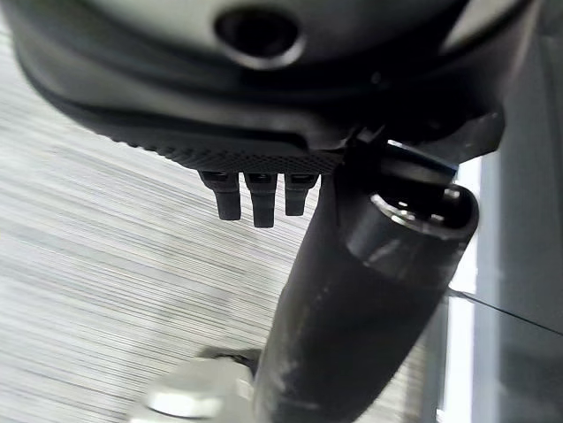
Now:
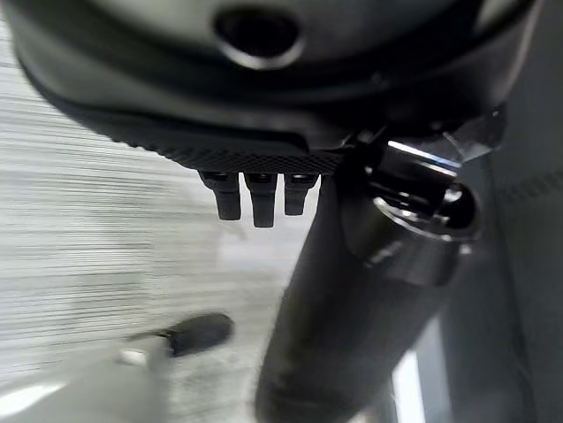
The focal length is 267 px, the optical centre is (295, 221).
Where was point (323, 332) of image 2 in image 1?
on the gripper
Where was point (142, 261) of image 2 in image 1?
[226, 274]
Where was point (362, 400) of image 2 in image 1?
on the gripper
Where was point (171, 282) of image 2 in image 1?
[240, 301]
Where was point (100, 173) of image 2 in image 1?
hidden
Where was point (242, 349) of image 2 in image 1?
hidden
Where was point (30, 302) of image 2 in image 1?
[135, 274]
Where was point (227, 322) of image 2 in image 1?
hidden
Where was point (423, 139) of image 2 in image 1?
on the gripper
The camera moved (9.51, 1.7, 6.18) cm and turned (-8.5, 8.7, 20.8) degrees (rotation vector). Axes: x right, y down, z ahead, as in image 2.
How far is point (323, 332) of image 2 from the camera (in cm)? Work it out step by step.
Same point in image 1: it moves with the camera, so can't triangulate
Depth by eye ≈ 7.3 cm
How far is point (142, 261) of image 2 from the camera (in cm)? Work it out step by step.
Same point in image 1: (226, 274)
Lens distortion: small
With the camera's turn undone = (226, 274) rotated by (8.5, -8.7, -20.8) degrees = (201, 265)
Shift in x = 201 − 142 = 59 px
Pixels from centre = 201 − 295 = -94 px
Depth = (focal length × move right − pixels from centre × move ahead) / shift = (267 × 9.51 − (-94) × 6.18) / 59 = (2539.17 − (-580.92)) / 59 = 3120.09 / 59 = 52.9 cm
